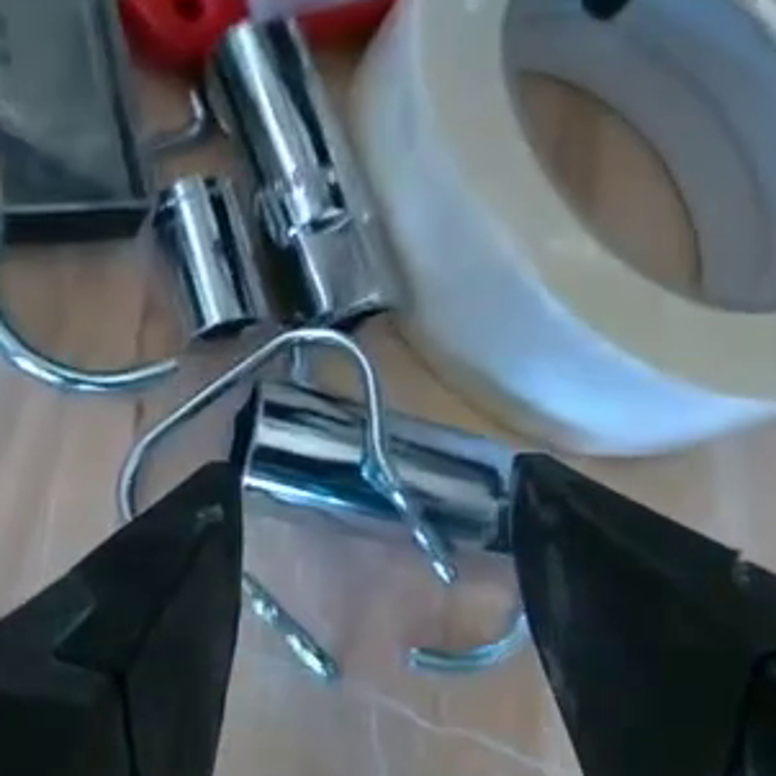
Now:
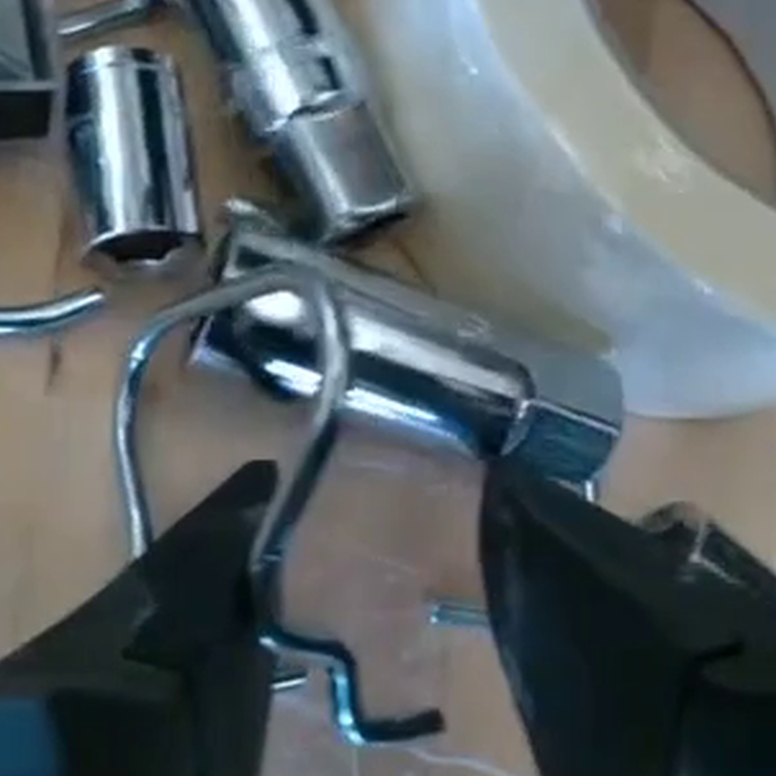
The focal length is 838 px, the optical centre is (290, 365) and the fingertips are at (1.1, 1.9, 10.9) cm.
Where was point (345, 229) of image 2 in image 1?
[348, 316]
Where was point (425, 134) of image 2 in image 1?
[404, 241]
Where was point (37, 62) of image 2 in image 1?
[134, 187]
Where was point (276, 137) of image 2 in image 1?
[291, 240]
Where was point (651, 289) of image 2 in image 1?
[584, 356]
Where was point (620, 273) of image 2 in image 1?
[559, 346]
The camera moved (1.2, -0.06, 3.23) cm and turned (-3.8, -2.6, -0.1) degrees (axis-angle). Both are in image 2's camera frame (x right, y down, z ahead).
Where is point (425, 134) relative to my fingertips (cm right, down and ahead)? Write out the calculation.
In image 1: (404, 241)
Lens distortion: small
With the camera's turn undone = (404, 241) rotated by (3.8, 2.6, 0.1) degrees = (445, 183)
Parallax in y = 183 - 134 = 49 px
Pixels from centre = 183 - 365 = -182 px
Depth = (focal length * move down - pixels from centre * move ahead) / parallax = (838 * (-0.06) - (-182) * 3.23) / 49 = (-50.28 - (-587.86)) / 49 = 537.58 / 49 = 11.0 cm
Right of the camera = (x - centre x) * depth / focal length = (425 - 290) * 11.0 / 838 = 1.8 cm
Down from the camera = (y - centre y) * depth / focal length = (134 - 365) * 11.0 / 838 = -3.0 cm
From the fingertips = (right, down, depth) - fingertips = (1.8, -3.0, 11.0) - (1.1, 1.9, 10.9) = (0.7, -4.9, 0.1) cm
Would closing now pinch that exact spot? no
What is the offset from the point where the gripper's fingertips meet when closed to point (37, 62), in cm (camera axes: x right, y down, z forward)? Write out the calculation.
In image 1: (134, 187)
Lens distortion: small
With the camera's turn undone = (134, 187) rotated by (3.8, 2.6, 0.1) degrees = (171, 129)
Parallax in x = 171 - 37 = 134 px
Pixels from centre = 171 - 290 = -119 px
Depth = (focal length * move right - pixels from centre * move ahead) / parallax = (838 * 1.2 - (-119) * 3.23) / 134 = (1005.6 - (-384.37)) / 134 = 1389.97 / 134 = 10.4 cm
Right of the camera = (x - centre x) * depth / focal length = (37 - 290) * 10.4 / 838 = -3.1 cm
Down from the camera = (y - centre y) * depth / focal length = (62 - 365) * 10.4 / 838 = -3.8 cm
From the fingertips = (right, down, depth) - fingertips = (-3.1, -3.8, 10.4) - (1.1, 1.9, 10.9) = (-4.2, -5.7, -0.5) cm
Would closing now pinch that exact spot? no
